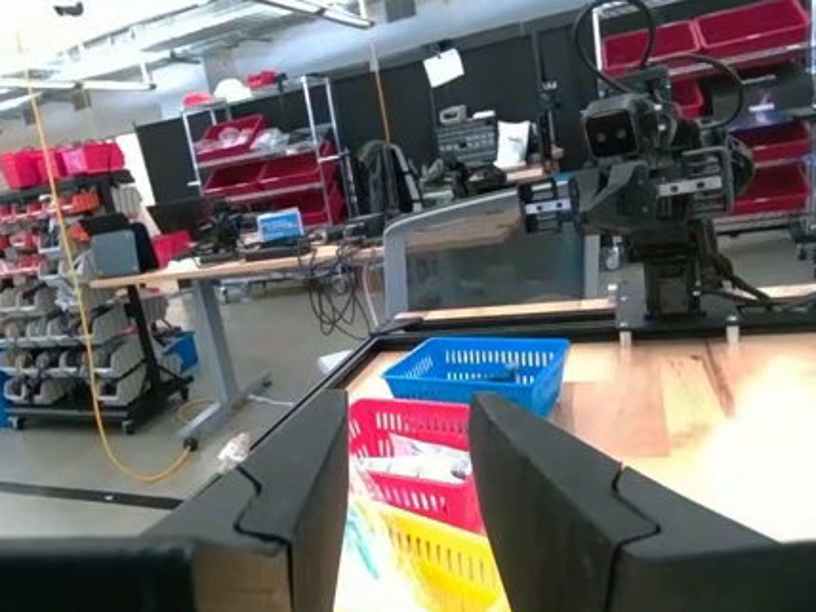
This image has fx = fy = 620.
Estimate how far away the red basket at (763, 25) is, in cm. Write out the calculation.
True span ~ 26.8 cm
Opposite edges: (749, 6), (760, 51)
Span in pixels = sqrt((760 - 749)**2 + (51 - 6)**2) = 46 px
Depth = focal length * true span / span in pixels = 620 * 26.8 / 46 = 361.2 cm
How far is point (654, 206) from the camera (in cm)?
52.5
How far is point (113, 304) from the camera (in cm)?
307.9
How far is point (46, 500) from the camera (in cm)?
256.8
